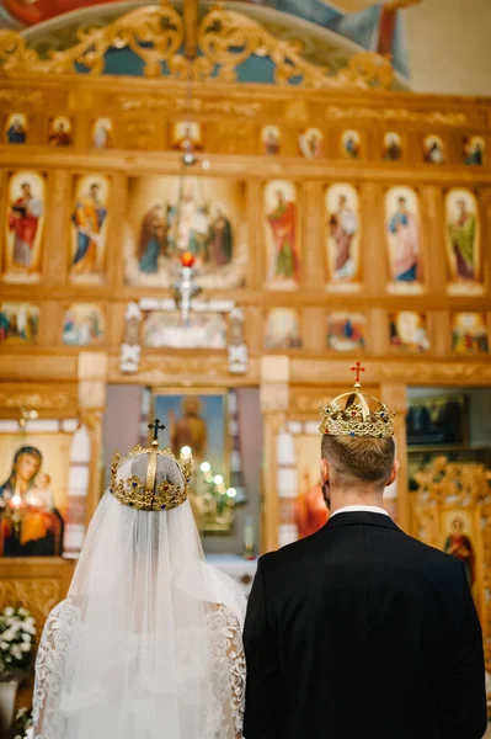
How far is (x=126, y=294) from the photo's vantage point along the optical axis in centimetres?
841

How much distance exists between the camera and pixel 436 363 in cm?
848

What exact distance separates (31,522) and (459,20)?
9032 mm

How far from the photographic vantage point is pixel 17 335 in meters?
8.26

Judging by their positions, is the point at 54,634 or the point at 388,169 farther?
the point at 388,169

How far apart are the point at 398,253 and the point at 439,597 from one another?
7.30 meters

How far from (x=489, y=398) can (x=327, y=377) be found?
7.49 ft

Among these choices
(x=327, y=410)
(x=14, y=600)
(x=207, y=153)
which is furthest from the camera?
(x=207, y=153)

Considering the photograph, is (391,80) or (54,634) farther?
(391,80)

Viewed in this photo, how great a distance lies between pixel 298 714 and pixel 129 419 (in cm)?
716

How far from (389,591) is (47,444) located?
6625 mm

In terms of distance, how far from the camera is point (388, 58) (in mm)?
9344

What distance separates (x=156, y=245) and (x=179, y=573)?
644 centimetres

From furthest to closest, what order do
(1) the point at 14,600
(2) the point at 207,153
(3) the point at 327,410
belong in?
(2) the point at 207,153
(1) the point at 14,600
(3) the point at 327,410

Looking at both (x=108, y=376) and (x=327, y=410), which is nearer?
(x=327, y=410)

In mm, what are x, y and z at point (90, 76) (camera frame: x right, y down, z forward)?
(-2089, -3939, 8906)

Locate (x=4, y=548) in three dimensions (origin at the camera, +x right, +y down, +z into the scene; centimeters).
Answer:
(-282, 209, 772)

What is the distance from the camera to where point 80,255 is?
8570 millimetres

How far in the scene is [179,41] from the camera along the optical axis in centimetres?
917

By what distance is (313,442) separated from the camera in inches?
324

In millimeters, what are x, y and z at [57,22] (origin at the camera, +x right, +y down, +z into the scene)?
(-2622, -4824, 9203)

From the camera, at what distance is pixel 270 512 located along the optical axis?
7.94 meters

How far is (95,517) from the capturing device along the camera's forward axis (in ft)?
9.80
